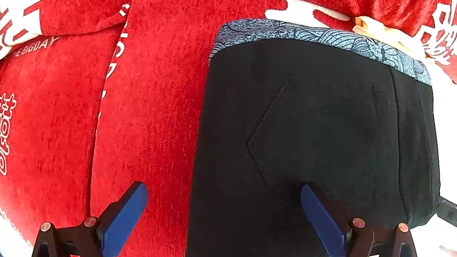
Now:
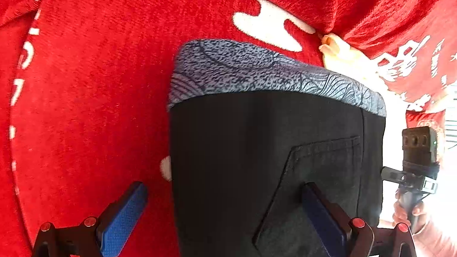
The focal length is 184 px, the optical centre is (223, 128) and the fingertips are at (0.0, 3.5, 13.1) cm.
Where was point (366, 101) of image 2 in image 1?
[391, 57]
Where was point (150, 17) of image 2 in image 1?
[204, 20]
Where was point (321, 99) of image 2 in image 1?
[322, 46]
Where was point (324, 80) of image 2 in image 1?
[322, 31]
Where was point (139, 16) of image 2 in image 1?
[197, 20]
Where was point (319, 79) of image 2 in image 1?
[316, 30]
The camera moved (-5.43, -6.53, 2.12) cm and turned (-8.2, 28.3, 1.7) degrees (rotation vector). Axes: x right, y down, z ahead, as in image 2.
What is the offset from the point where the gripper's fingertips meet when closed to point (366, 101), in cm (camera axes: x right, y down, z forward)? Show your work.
Match in image 1: (391, 57)
Lens distortion: too large to triangulate
Depth by eye: about 14.8 cm
Right of the camera: about 15.0 cm
Down from the camera: about -2.9 cm
From the fingertips = (right, down, depth) - fingertips = (15.0, -2.9, 14.8) - (0.0, 3.5, 13.1) = (15.0, -6.4, 1.7) cm
Would the fingertips close on that exact spot? no
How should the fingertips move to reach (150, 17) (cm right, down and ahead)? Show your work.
Match in image 1: (204, 20)
Lens distortion: too large to triangulate
Depth by eye: about 11.9 cm
Right of the camera: about -5.8 cm
Down from the camera: about -8.9 cm
From the fingertips = (right, down, depth) - fingertips = (-5.8, -8.9, 11.9) - (0.0, 3.5, 13.1) = (-5.8, -12.4, -1.2) cm
Would the fingertips close on that exact spot? no
